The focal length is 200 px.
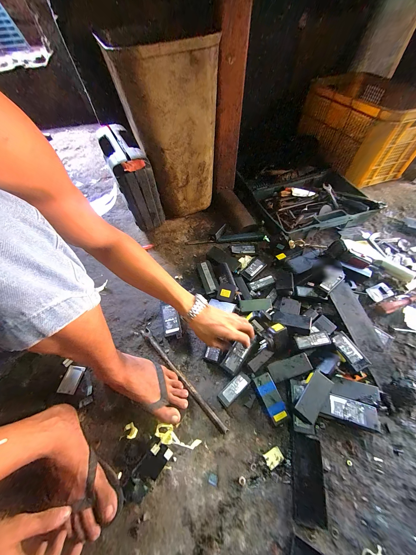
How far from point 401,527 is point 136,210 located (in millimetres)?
986

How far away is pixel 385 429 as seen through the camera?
45.2 centimetres

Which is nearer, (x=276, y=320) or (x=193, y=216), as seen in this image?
(x=276, y=320)

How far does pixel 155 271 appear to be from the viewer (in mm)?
421

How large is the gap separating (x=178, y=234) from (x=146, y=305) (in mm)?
319

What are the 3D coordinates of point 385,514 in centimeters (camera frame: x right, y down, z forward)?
(33.7, 45.0, 38.0)

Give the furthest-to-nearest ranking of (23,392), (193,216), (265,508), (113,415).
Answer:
(193,216) > (23,392) > (113,415) > (265,508)

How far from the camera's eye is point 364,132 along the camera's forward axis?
2.633 ft

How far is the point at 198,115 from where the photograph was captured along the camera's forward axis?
58.6cm

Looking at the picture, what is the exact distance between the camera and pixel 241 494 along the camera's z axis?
15.54 inches

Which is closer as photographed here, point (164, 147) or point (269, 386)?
point (269, 386)

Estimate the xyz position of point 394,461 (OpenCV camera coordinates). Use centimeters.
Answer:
(39.6, 39.0, 42.3)

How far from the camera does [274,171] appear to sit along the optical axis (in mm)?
889

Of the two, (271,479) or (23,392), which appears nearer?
(271,479)

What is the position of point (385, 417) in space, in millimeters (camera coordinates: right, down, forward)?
(409, 324, 461)

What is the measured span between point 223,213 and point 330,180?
465 mm

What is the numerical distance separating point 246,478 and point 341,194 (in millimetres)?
984

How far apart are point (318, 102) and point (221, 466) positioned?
52.04 inches

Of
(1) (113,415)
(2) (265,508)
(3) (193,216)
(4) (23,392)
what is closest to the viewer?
(2) (265,508)

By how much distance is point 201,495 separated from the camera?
39.5cm

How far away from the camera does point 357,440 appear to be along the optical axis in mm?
445

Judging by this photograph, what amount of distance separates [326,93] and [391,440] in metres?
1.206

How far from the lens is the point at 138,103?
1.716ft
